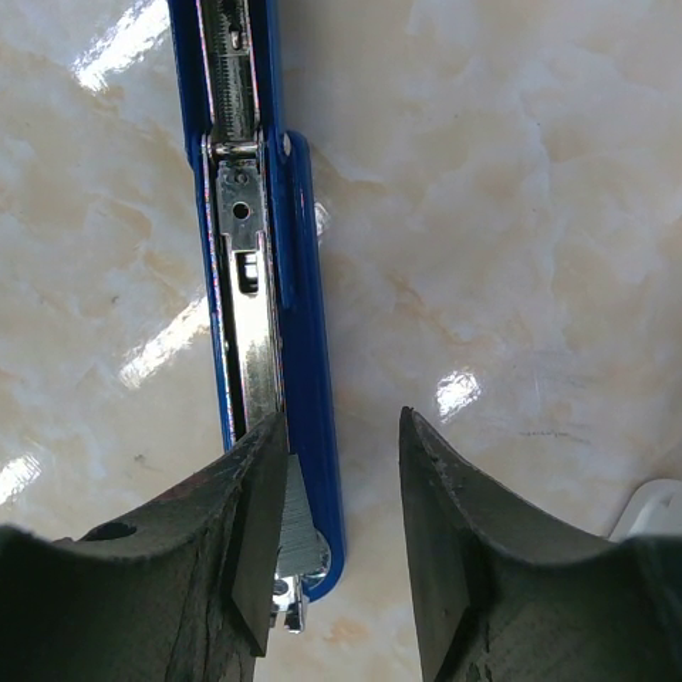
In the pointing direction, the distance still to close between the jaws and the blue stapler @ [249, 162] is 4.4 cm.
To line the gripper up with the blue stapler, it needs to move 2.3 cm left.
